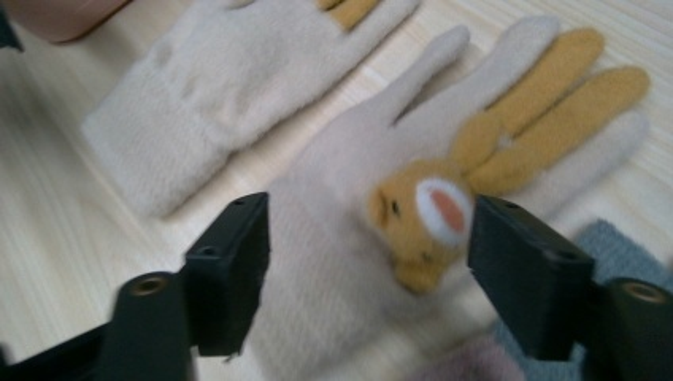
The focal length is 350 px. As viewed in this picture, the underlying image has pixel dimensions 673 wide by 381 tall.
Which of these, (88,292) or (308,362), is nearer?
(308,362)

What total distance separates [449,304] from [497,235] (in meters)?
0.065

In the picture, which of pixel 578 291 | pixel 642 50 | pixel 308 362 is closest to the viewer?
pixel 578 291

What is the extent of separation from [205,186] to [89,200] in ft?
0.224

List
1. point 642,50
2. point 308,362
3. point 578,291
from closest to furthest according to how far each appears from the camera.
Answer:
point 578,291 < point 308,362 < point 642,50

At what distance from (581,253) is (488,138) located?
0.083 meters

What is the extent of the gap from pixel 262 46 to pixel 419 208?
117 millimetres

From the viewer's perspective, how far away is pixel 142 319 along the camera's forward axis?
55 mm

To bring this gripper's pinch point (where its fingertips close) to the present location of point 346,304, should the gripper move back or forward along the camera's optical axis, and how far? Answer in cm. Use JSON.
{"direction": "forward", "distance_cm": 2.2}

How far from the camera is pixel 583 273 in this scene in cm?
6.4

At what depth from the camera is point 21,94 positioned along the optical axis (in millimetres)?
225

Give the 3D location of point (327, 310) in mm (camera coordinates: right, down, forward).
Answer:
(-3, 47, 134)

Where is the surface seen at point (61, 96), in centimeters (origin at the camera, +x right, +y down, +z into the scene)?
(-17.5, -6.0, 21.8)

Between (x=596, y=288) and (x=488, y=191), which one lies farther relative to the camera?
(x=488, y=191)

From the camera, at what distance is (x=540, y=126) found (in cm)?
14.6

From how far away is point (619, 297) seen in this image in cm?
5.9

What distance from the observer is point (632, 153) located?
0.145 metres

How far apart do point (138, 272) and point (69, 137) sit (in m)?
0.104

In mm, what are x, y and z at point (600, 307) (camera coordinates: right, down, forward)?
(48, 21, 62)

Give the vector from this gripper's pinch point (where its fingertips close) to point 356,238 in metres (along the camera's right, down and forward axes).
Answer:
(-0.001, 0.013, 0.026)

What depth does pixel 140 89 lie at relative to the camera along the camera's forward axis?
178 millimetres

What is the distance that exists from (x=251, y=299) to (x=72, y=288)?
0.471 feet

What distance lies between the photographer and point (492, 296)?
0.086m

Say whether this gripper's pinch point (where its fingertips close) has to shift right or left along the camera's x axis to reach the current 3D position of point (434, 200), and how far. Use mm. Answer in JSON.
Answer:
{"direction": "right", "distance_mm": 26}

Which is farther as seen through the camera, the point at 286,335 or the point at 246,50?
the point at 246,50

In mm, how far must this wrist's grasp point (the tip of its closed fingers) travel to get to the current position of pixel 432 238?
29

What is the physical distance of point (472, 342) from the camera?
0.390 ft
